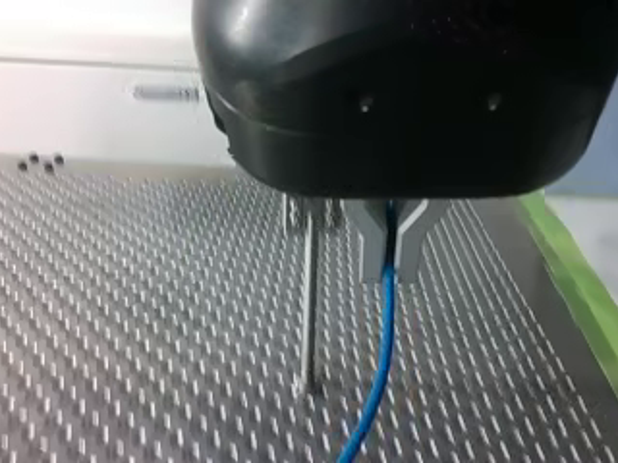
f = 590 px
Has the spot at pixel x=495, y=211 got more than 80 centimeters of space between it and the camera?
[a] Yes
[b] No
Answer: b
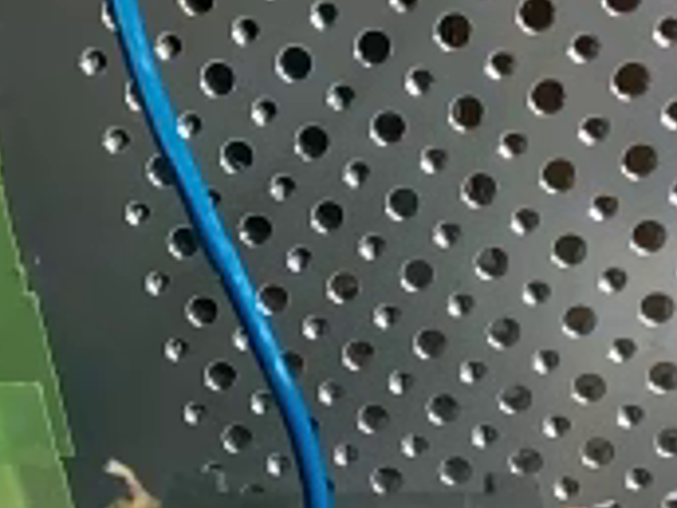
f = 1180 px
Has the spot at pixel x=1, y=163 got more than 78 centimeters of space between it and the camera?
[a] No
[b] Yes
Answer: a
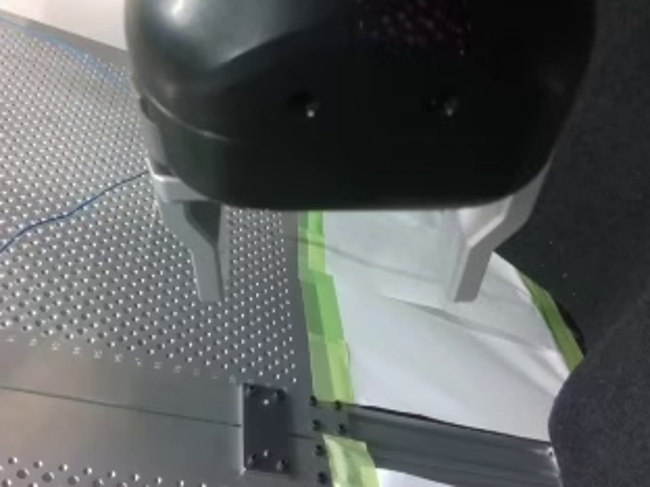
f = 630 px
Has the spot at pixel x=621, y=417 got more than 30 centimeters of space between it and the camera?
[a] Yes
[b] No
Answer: a
